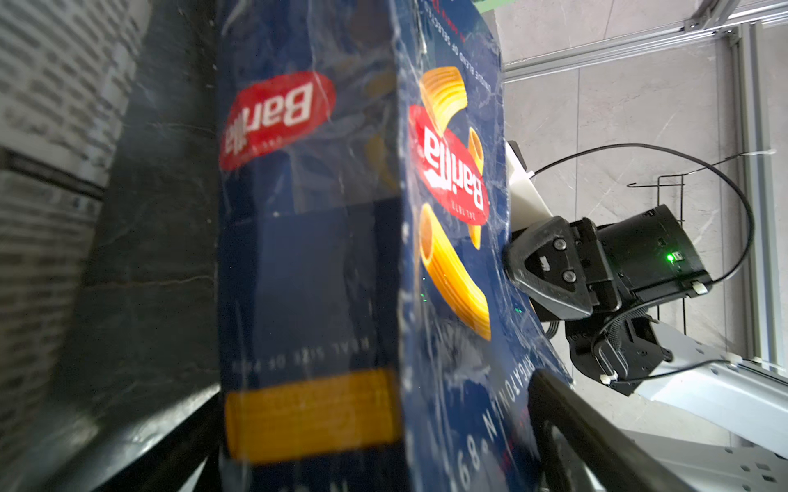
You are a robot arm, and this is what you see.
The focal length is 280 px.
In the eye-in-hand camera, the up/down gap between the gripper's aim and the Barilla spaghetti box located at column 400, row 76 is 3.5 in up.
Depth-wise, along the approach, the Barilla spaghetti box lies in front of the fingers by 0.3 in.
